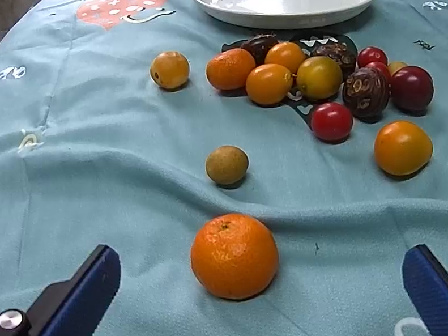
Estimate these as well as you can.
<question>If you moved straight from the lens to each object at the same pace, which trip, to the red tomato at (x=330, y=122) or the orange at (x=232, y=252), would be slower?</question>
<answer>the red tomato</answer>
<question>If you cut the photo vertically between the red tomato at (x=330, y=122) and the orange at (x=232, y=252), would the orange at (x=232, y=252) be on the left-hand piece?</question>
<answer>yes</answer>
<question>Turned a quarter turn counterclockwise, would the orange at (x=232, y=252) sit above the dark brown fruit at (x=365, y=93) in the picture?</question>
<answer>no</answer>
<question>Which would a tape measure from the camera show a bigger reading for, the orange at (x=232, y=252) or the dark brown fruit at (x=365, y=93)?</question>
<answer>the dark brown fruit</answer>
